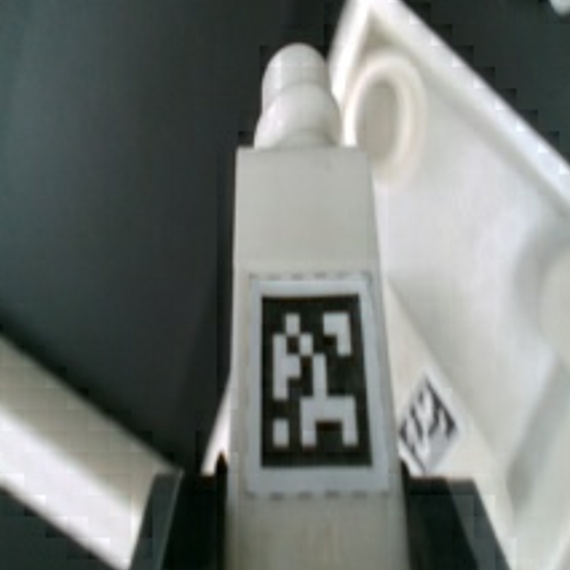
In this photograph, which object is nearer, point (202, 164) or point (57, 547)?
point (202, 164)

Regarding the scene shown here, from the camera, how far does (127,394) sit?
21.6cm

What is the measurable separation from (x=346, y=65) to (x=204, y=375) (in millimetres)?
111

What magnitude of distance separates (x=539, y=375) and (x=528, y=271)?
0.032 meters

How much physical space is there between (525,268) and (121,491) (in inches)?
7.90

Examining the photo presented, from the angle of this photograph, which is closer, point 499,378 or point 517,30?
point 517,30

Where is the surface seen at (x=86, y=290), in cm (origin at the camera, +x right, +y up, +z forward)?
(-9.7, -0.1, 20.7)

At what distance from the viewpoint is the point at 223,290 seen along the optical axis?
0.683 ft

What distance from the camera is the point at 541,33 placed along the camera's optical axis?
7.48 inches

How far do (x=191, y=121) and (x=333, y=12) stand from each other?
0.070 m

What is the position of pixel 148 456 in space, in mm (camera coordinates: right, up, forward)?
(-70, -50, 218)

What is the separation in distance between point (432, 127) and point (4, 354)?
0.212m

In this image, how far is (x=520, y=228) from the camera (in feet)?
0.661

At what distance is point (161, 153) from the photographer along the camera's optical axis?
19.7 centimetres

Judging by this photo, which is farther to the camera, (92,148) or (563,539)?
(563,539)

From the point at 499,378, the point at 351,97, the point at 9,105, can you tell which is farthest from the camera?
the point at 499,378

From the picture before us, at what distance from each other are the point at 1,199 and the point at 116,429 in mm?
82

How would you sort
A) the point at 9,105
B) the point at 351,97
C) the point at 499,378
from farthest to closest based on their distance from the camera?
1. the point at 499,378
2. the point at 9,105
3. the point at 351,97

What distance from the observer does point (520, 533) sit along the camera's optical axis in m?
0.227

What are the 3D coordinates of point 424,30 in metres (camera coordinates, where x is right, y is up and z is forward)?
(0.054, 0.055, 0.163)

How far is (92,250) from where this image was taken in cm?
20.4

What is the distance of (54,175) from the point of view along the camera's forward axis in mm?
198

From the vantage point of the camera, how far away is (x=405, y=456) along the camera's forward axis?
18.2 centimetres
